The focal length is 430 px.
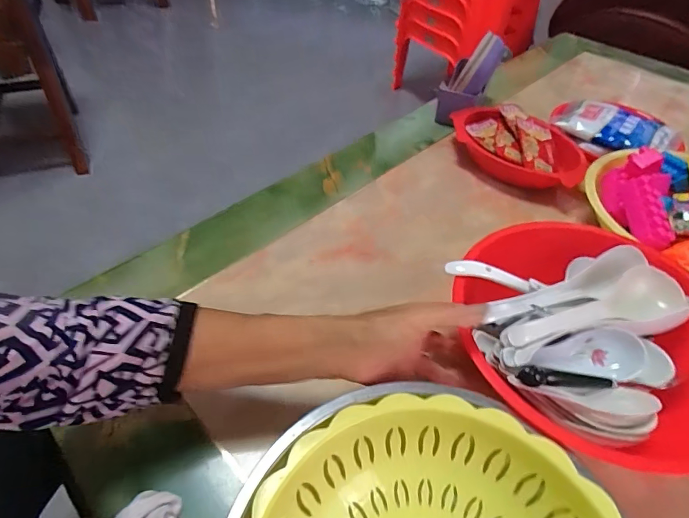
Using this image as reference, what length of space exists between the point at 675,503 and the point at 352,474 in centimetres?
27.1

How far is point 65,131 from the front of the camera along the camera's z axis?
1.442 meters

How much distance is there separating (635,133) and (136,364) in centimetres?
72.4

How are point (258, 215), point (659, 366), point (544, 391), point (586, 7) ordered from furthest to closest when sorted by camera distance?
point (586, 7) > point (258, 215) > point (659, 366) > point (544, 391)

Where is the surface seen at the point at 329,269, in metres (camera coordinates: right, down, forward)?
(-0.017, 0.013, 0.511)

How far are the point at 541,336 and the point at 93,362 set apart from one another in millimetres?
339

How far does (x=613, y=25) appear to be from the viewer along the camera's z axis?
53.88 inches

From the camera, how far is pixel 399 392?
333 mm

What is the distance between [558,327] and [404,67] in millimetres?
1765

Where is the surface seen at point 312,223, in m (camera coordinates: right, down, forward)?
(-0.042, -0.046, 0.562)

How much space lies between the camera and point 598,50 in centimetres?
99.7

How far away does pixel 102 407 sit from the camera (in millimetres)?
316

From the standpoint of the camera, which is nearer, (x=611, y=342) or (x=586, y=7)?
(x=611, y=342)

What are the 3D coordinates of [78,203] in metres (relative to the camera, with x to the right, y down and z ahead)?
(-0.899, -0.187, 1.459)

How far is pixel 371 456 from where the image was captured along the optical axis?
0.334 m

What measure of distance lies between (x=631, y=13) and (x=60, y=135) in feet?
6.166

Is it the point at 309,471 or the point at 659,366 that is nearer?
the point at 309,471

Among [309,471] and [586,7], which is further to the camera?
[586,7]

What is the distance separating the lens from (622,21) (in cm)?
135.7

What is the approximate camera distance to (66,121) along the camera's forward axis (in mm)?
1430

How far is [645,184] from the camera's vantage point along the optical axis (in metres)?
0.505

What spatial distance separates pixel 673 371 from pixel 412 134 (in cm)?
49.1

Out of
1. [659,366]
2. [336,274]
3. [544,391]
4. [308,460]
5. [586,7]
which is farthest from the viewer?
[586,7]
